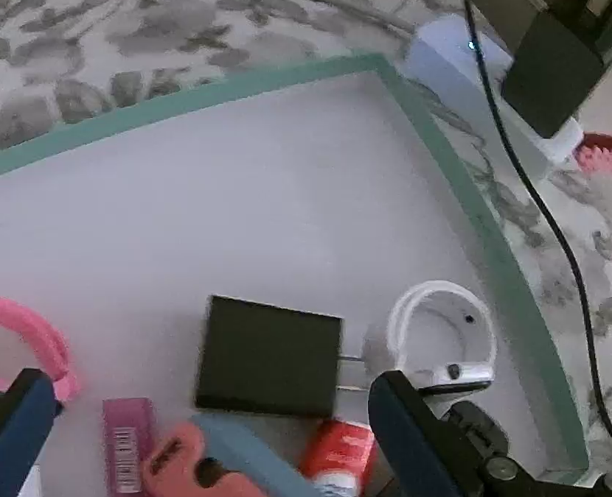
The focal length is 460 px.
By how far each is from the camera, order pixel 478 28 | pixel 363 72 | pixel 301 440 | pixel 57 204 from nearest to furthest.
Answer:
1. pixel 301 440
2. pixel 57 204
3. pixel 363 72
4. pixel 478 28

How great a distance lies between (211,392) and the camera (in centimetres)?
15.0

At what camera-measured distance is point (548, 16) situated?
0.580 feet

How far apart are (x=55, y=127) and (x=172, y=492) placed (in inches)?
8.07

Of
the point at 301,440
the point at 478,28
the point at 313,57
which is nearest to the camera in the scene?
the point at 301,440

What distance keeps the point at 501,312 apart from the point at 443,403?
5.3cm

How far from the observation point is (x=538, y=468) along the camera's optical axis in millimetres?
178

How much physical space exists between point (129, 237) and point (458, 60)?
21.2 cm

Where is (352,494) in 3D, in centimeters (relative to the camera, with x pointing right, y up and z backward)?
(2.1, -9.0, -15.1)

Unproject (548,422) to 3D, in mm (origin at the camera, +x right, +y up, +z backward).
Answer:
(118, -79, -181)

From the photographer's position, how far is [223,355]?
15.6 cm

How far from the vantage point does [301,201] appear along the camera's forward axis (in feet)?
0.725

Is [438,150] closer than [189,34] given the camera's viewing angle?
Yes

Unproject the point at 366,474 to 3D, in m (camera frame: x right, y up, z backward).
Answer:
(0.027, -0.085, -0.157)

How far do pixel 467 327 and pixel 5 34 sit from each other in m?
0.366

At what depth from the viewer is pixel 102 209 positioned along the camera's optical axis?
20.6cm

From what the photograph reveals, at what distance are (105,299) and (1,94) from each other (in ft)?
0.567

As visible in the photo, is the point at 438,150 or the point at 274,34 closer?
the point at 438,150

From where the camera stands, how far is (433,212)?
0.227 metres

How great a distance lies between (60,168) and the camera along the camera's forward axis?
20.7cm

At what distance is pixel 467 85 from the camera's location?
0.803ft

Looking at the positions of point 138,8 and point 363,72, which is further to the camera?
point 138,8

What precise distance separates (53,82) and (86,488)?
238 mm
